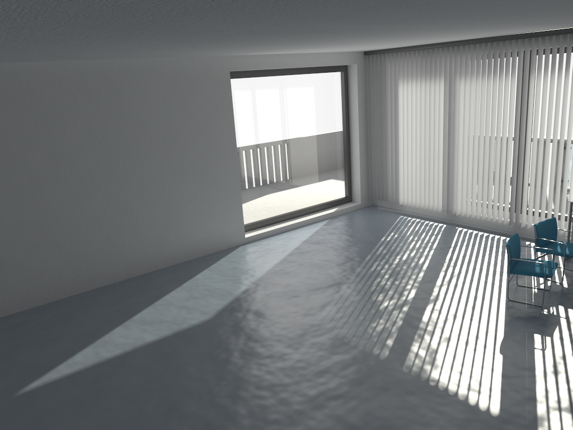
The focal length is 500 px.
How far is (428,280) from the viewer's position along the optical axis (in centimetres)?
677

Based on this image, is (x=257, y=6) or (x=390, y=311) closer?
(x=257, y=6)

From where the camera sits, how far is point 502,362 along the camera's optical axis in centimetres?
480

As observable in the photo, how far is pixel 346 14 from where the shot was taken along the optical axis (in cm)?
362

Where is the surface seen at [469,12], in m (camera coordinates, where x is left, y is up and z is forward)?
(-1.48, 1.64, 4.01)

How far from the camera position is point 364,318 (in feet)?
19.2

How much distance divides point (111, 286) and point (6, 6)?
5.54 m

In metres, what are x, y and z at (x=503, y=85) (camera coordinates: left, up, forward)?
(-3.69, 2.19, 8.43)

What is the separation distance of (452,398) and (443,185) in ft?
18.0

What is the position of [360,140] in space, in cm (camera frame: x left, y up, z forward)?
(-154, 154, 1030)

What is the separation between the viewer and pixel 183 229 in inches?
317

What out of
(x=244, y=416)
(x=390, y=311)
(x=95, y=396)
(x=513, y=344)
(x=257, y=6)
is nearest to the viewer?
(x=257, y=6)

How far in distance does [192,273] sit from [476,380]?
447cm

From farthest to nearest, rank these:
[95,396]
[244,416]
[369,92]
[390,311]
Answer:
1. [369,92]
2. [390,311]
3. [95,396]
4. [244,416]

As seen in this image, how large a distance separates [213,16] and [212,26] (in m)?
0.55

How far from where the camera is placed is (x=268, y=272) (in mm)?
7437

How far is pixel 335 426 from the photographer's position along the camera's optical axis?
4.08m

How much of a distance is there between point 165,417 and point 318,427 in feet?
4.43

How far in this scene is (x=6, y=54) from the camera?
16.0 feet

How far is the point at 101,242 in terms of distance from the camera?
23.8ft

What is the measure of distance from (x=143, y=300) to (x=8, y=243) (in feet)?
6.17

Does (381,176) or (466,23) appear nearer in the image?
(466,23)

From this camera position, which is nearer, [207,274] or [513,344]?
[513,344]
